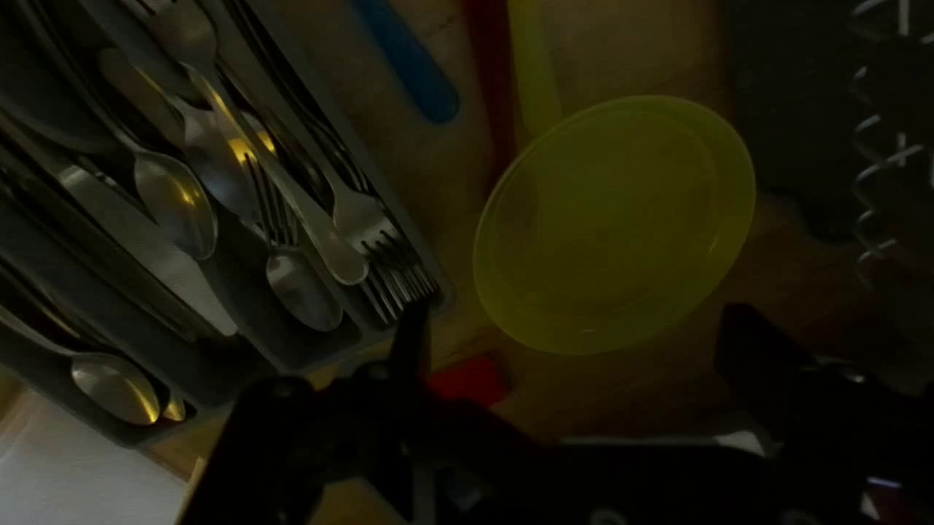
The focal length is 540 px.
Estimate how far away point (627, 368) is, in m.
0.436
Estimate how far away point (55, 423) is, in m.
0.399
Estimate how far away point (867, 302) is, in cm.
42.1
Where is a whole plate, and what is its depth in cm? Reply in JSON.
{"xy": [614, 226], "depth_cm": 35.6}
